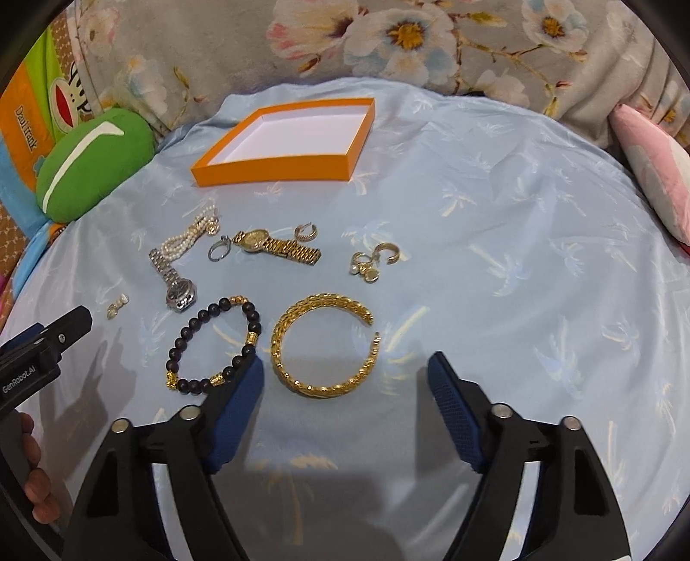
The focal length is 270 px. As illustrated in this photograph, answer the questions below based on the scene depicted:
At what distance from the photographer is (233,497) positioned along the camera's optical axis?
0.289 ft

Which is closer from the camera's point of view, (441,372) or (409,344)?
(441,372)

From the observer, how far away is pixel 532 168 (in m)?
0.247

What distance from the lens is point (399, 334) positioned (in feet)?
0.459

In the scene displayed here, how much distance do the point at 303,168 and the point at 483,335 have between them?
0.223 metres

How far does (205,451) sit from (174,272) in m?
0.169

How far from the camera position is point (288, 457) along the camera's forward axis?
0.103 metres

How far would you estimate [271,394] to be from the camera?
0.123m

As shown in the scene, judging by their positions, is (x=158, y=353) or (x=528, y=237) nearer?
(x=158, y=353)

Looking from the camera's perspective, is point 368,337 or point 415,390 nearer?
point 415,390

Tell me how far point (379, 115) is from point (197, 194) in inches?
11.60

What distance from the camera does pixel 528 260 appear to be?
0.166 m

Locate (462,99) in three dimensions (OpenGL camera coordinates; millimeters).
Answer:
(218, 359, -374)

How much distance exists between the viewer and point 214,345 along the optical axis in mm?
143

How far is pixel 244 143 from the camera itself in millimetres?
353

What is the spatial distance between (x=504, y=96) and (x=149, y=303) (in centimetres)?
67.3

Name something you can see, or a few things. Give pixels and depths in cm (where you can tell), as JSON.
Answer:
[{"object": "pearl bracelet", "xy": [190, 237]}, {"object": "black bead bracelet", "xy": [203, 314]}, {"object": "gold watch", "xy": [276, 244], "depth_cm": 19.1}, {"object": "gold bangle", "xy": [319, 302]}, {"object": "empty orange box", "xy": [276, 173], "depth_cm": 25.8}, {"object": "pink pillow", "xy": [651, 173]}]

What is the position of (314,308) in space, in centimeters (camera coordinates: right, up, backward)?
(-1.9, -1.0, -15.6)
